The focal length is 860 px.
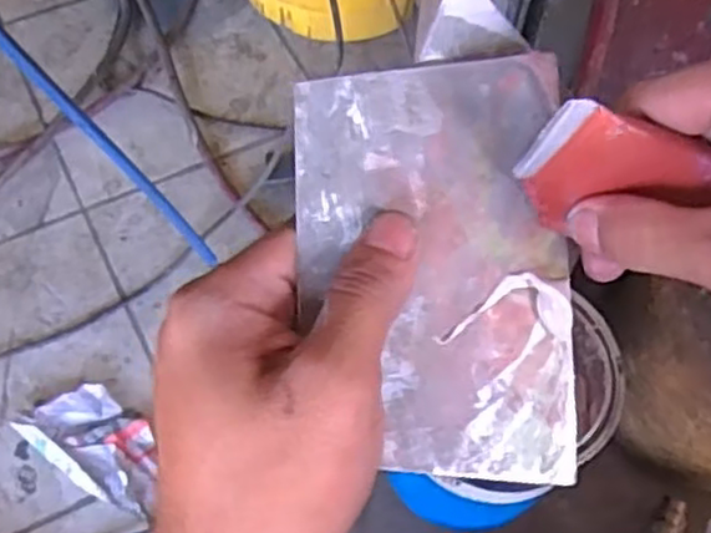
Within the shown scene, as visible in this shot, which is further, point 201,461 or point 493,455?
point 493,455

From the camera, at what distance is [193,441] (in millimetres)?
227

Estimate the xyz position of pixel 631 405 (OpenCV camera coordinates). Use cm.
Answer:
(24.1, 12.1, 74.8)

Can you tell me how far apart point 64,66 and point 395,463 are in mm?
909

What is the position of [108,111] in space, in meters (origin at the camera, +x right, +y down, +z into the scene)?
(-0.290, -0.182, 1.016)

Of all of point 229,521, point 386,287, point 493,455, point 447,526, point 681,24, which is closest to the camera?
point 229,521

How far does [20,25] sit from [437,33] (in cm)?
95.5

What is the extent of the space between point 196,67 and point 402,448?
878mm

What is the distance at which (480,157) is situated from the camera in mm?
282

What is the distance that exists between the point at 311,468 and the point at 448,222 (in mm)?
97

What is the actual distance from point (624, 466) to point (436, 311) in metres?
0.604

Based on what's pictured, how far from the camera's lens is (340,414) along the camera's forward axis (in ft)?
0.724

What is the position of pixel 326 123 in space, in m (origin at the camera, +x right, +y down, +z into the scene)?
(-0.009, -0.043, 0.261)

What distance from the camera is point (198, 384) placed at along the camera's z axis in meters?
0.231

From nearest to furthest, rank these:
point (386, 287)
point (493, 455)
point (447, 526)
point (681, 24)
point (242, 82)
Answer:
point (386, 287) < point (493, 455) < point (681, 24) < point (447, 526) < point (242, 82)

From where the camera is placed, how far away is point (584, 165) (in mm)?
283

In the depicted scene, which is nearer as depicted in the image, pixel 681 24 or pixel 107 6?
pixel 681 24

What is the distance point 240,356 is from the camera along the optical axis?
9.11 inches

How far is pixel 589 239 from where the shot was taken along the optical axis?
0.284 metres

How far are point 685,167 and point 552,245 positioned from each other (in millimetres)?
49

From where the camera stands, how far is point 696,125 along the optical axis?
0.258m

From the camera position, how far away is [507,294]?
0.285m

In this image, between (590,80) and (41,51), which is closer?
(590,80)
